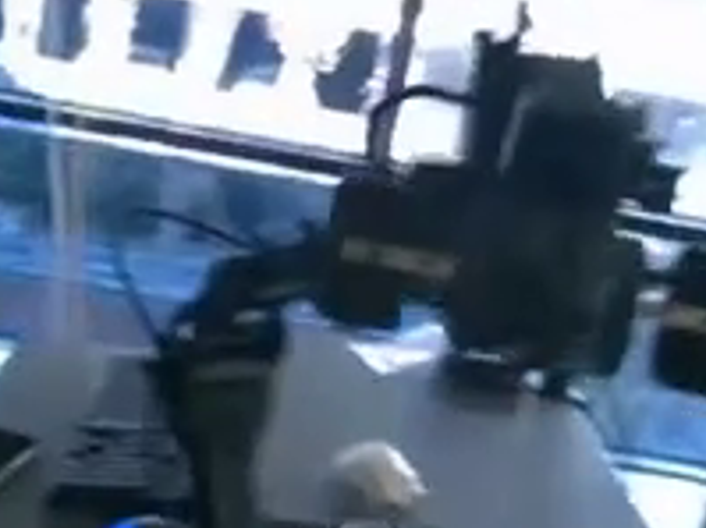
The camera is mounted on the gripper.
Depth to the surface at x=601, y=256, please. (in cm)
The camera is 50.6cm from the surface at x=601, y=256.

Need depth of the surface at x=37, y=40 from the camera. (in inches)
Close to 148.3in.

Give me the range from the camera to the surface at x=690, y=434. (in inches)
Estimated at 142.7in.

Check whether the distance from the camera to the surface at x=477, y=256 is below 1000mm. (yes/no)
Yes

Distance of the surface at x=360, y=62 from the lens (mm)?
3710mm.

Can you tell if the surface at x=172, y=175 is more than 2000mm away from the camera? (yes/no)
Yes

